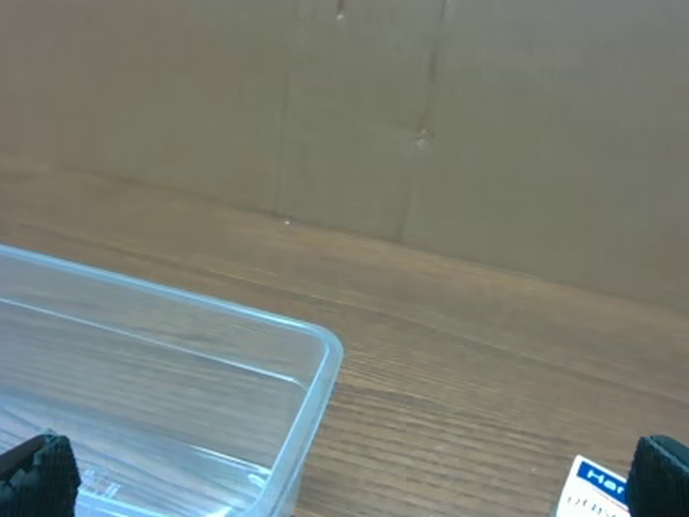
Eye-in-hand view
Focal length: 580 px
From the camera's point of view, which is nearer: the spot at x=238, y=387 or the spot at x=446, y=249? Tell me briefly.
The nearer one is the spot at x=238, y=387.

From the camera's point of view, which is nearer: the spot at x=367, y=136 or the spot at x=79, y=351? Tell me briefly.
The nearer one is the spot at x=79, y=351.

From the camera's point of view, which is nearer: the spot at x=122, y=435 or the spot at x=31, y=169? Tell me briefly.
The nearer one is the spot at x=122, y=435.

Work out how far the spot at x=380, y=482 is from the camera's viewpoint. Tell me briefly.
It's roughly 33.8 cm from the lens.

Estimate the true distance between the spot at x=380, y=482 and the spot at x=122, y=435. Tell me briefly.
approx 15.4 cm

Based on this photo, what's the distance between the spot at x=238, y=387 and the spot at x=31, y=169? Tell me briefly.
Around 53.7 cm.

